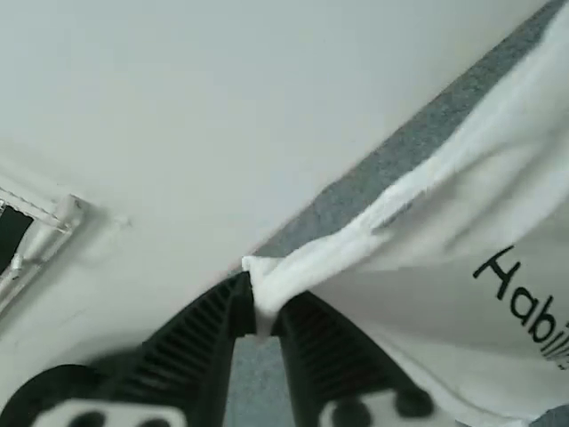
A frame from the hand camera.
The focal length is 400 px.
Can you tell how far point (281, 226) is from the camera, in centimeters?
It's roughly 63.1 centimeters from the lens.
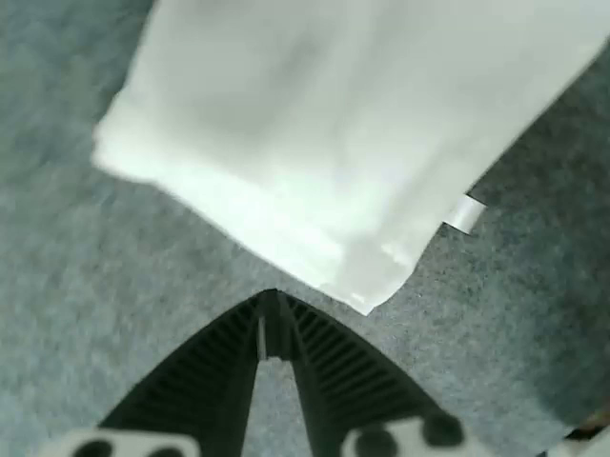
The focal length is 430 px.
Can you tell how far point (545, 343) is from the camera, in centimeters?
It's roughly 21.4 centimeters from the lens.
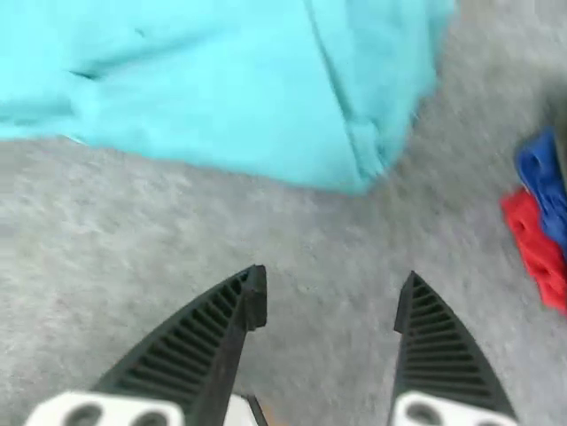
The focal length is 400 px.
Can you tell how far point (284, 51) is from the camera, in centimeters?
It's roughly 21.6 centimeters from the lens.
